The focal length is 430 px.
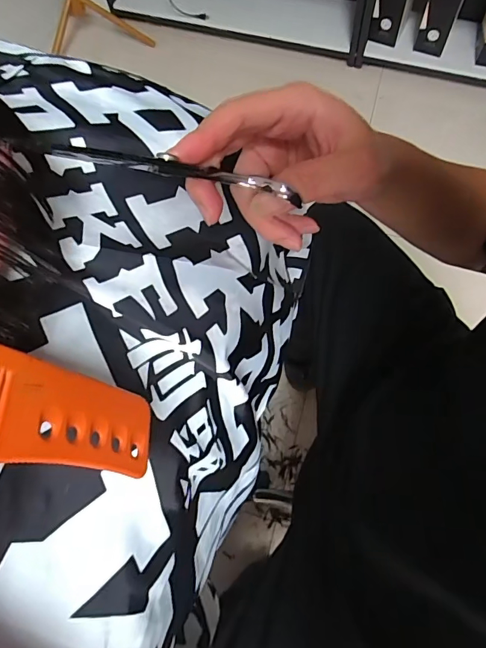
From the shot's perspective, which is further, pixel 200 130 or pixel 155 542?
pixel 155 542

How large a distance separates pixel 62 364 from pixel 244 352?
0.435 ft

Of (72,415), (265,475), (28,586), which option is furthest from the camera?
(265,475)

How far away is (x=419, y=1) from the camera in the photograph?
43.46 inches

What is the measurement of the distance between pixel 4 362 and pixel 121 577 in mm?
126

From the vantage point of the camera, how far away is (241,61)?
1.396 m

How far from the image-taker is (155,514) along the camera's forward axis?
23.6 cm

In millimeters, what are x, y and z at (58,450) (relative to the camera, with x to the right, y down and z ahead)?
(-60, 40, 159)

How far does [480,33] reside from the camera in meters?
1.207

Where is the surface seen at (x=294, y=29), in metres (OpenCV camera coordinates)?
(0.179, -1.021, 1.338)

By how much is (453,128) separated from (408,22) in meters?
0.413

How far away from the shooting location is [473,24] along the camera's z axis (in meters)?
1.230

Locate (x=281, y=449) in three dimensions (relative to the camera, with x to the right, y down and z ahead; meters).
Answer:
(0.096, 0.272, 1.024)

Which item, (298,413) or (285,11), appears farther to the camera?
(285,11)

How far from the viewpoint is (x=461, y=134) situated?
142.3 centimetres

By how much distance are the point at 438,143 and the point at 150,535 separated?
164.8cm

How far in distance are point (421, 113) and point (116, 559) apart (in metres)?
1.610

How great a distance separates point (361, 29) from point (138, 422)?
59.38 inches

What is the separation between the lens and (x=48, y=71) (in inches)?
9.00

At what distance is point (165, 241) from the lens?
0.242 metres

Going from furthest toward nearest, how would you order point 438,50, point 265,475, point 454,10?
point 438,50
point 454,10
point 265,475

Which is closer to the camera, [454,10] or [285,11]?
[454,10]

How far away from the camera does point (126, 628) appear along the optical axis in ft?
0.736
